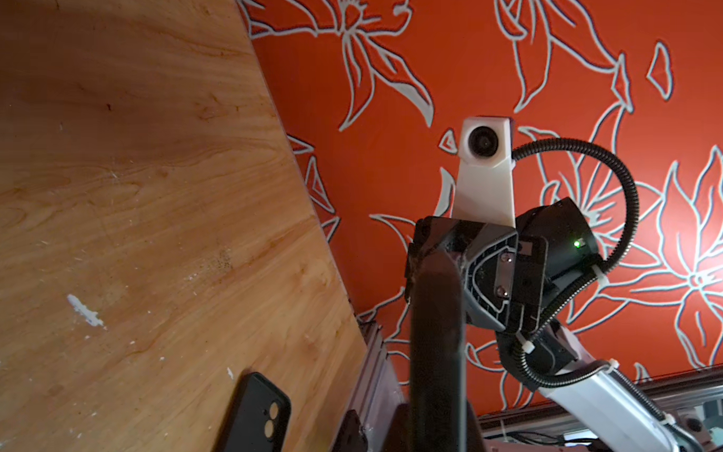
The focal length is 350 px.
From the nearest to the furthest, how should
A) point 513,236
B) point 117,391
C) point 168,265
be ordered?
point 513,236 → point 117,391 → point 168,265

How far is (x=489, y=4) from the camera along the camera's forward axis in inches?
21.63

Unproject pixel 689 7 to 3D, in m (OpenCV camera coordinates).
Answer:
(0.517, -0.325, 0.468)

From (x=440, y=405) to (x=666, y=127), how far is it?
0.708 m

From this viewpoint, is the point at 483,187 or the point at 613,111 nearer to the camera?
the point at 483,187

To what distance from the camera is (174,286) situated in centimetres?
35.3

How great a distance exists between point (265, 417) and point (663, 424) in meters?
0.419

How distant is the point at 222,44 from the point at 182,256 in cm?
29.8

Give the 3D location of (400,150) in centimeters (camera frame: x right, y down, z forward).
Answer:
(7.8, -13.3, 65.5)

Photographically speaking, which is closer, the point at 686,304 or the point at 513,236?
the point at 513,236

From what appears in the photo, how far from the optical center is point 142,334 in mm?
316

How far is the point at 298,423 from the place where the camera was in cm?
45.2

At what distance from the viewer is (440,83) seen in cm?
60.4

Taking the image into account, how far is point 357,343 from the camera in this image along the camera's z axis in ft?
2.151

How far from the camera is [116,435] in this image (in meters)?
0.281

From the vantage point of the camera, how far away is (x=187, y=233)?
15.03 inches

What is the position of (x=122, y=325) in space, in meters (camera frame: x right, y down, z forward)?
(-0.172, 0.069, 0.303)

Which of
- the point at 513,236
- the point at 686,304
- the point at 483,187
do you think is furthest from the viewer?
the point at 686,304

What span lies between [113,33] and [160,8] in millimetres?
85

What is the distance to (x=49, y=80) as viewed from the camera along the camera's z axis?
1.003 feet

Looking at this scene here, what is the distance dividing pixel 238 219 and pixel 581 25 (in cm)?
58.6

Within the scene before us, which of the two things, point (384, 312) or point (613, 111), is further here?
point (384, 312)

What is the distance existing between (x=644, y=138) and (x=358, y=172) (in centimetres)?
51.5
